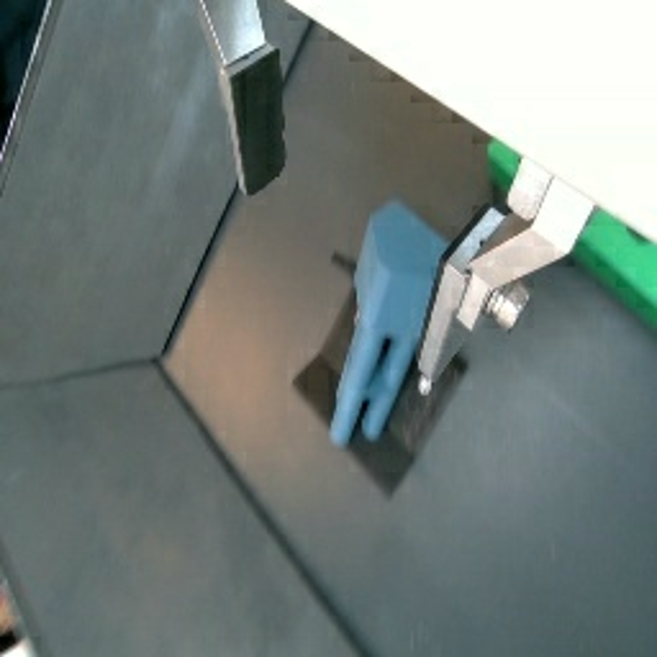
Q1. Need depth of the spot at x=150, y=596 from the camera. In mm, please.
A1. The depth is 382 mm.

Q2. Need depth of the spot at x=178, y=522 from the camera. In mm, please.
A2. The depth is 416 mm.

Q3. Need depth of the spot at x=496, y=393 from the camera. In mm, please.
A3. The depth is 340 mm.

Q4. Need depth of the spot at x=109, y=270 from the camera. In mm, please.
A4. The depth is 455 mm.

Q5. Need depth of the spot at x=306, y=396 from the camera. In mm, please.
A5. The depth is 375 mm.

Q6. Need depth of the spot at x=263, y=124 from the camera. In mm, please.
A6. The depth is 150 mm.

